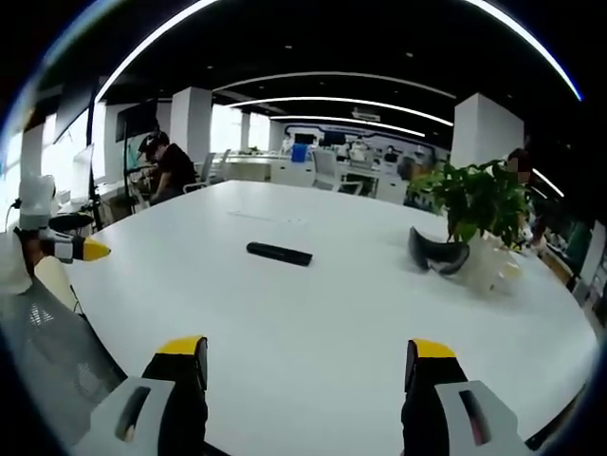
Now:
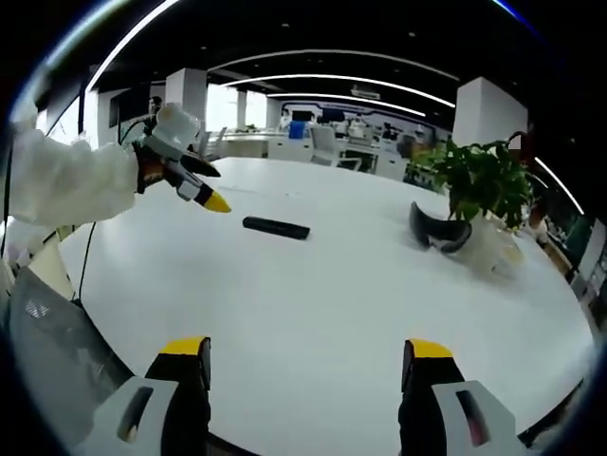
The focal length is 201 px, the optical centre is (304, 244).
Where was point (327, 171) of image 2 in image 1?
[329, 196]
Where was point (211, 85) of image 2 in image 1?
[215, 106]
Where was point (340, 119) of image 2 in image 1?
[341, 142]
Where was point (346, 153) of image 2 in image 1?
[347, 176]
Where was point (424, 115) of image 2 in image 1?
[423, 135]
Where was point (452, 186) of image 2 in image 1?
[450, 208]
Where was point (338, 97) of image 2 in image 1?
[339, 119]
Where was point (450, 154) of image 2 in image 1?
[449, 176]
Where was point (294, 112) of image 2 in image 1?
[296, 135]
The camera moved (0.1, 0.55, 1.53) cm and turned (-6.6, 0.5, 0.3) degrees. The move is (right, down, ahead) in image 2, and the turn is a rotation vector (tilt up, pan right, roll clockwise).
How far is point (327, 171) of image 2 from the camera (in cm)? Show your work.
Match in image 1: (329, 196)
Lens distortion: small
With the camera's turn undone = (329, 196) rotated by (6.6, -0.5, -0.3) degrees = (328, 171)
Shift in x = 328 - 327 = 1 px, too small to triangulate
Depth ≈ 94.3 cm
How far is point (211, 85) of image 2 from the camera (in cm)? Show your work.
Match in image 1: (215, 106)
Lens distortion: too large to triangulate
Depth ≈ 308.6 cm
